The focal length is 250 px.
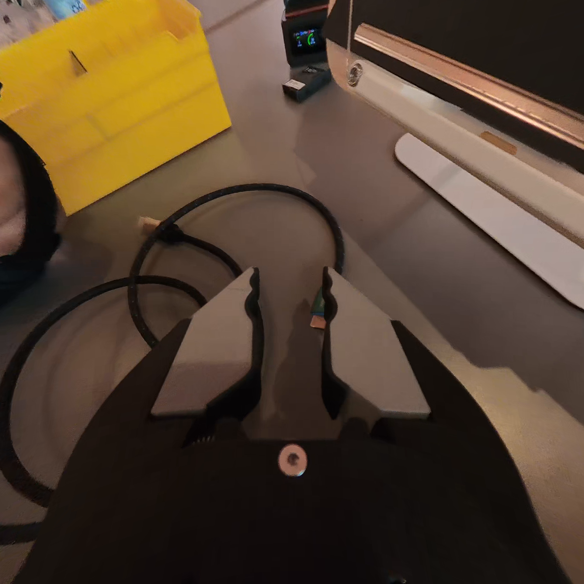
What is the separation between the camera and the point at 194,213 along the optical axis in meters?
0.268

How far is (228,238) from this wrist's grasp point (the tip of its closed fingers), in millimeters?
117

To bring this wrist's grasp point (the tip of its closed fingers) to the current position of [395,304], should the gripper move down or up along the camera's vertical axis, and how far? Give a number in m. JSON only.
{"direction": "down", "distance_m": 0.023}

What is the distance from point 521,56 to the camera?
10.8 cm

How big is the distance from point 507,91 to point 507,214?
0.367 feet

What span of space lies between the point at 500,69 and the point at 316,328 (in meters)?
0.169

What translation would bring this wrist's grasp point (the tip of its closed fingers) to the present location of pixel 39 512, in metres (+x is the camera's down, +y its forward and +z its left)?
(0.167, 0.017, 0.175)

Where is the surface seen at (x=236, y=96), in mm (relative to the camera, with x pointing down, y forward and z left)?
(-284, 355, 81)

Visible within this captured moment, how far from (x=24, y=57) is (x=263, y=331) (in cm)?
47.5

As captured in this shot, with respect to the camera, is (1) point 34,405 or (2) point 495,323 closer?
(2) point 495,323

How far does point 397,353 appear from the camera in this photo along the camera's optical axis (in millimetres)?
79

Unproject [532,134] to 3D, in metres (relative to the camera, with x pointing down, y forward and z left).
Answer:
(-0.070, 0.108, -0.106)

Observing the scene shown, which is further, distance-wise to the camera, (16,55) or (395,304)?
(16,55)

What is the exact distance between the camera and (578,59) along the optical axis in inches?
3.76

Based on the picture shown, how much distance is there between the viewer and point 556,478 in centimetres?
12.9

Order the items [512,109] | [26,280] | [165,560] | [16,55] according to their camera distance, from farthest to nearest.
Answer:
[16,55] → [26,280] → [512,109] → [165,560]

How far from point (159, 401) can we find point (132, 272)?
7.92 inches

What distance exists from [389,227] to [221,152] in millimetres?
229

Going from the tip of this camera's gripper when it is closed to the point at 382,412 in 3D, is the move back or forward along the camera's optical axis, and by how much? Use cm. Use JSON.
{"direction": "back", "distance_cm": 9.0}

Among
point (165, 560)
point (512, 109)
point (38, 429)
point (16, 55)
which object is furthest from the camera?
point (16, 55)

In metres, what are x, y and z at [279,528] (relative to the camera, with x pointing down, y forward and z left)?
(0.040, 0.041, 0.002)

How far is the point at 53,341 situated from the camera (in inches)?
9.05

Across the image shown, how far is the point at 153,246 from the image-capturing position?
0.846 ft

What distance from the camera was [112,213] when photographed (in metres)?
0.294

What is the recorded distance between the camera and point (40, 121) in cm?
22.5

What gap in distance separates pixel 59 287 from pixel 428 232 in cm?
36.7
